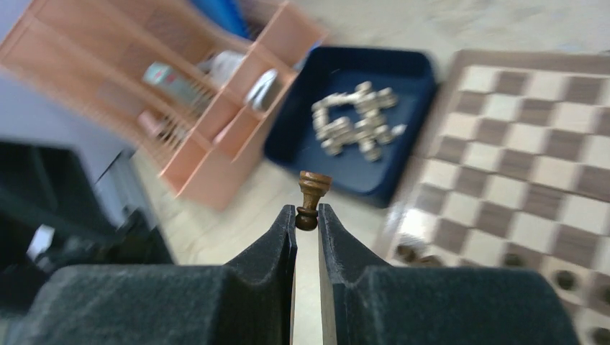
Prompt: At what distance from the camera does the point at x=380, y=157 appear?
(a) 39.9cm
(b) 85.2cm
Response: a

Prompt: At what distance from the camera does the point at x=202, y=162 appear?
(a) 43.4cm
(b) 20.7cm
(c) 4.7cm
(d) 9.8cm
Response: a

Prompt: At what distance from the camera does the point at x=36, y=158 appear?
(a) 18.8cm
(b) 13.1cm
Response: a

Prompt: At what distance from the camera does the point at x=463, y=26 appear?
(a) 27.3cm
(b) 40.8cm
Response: b

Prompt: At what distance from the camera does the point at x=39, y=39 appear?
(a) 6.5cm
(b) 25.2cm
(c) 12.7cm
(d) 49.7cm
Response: d

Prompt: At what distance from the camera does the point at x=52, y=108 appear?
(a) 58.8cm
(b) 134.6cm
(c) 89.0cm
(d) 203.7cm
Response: a

